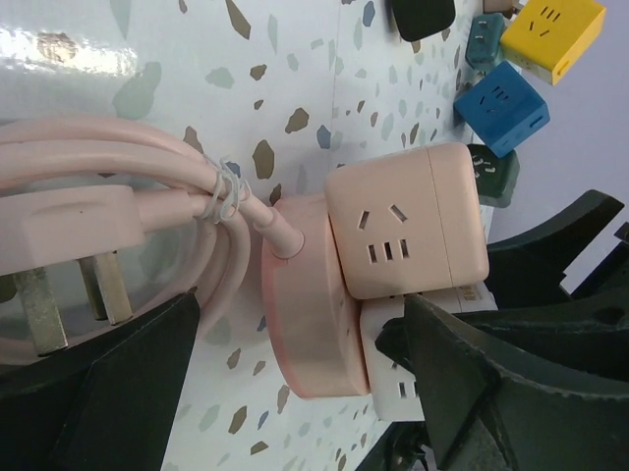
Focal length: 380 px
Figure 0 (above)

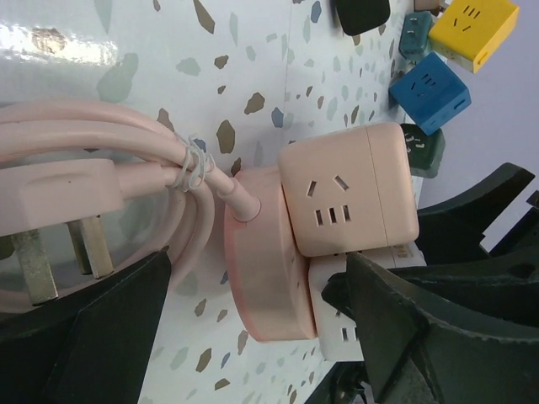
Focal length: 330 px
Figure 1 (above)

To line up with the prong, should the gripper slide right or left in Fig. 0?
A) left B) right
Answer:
A
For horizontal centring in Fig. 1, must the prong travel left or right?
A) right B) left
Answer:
A
